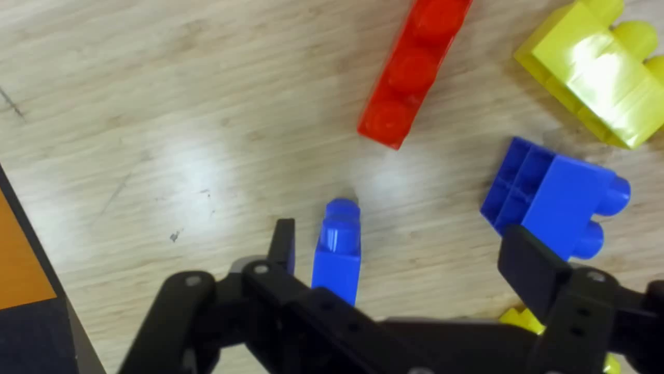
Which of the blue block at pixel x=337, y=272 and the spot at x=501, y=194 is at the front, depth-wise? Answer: blue block at pixel x=337, y=272
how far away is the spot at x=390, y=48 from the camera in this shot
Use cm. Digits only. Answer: 26.9
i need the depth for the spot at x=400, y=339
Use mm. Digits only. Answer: 79
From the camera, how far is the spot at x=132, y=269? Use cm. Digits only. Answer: 34.1
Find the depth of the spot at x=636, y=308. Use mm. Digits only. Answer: 111
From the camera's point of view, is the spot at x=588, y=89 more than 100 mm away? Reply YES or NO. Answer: YES
